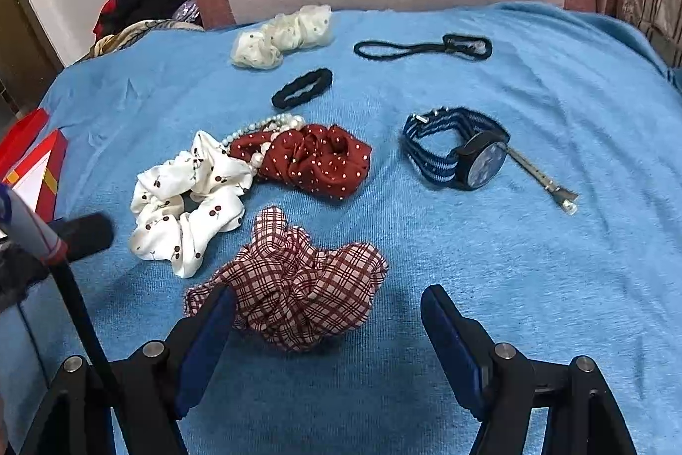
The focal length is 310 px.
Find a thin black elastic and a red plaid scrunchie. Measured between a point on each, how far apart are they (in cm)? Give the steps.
Thin black elastic: at (423, 47), depth ≈ 28.5 cm
Red plaid scrunchie: at (298, 281), depth ≈ 11.9 cm
Difference across the image ≈ 23.1 cm
Depth difference = 28.5 - 11.9 = 16.6 cm
Distance = √(difference across the image² + depth difference²) = √(23.1² + 16.6²) = 28.4 cm
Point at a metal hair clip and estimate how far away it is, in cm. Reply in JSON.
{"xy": [546, 181], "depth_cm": 16.9}
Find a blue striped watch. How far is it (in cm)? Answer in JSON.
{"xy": [461, 152], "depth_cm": 16.3}
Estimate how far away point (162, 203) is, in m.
0.162
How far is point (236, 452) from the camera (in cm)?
10.8
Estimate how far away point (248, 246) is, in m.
0.143
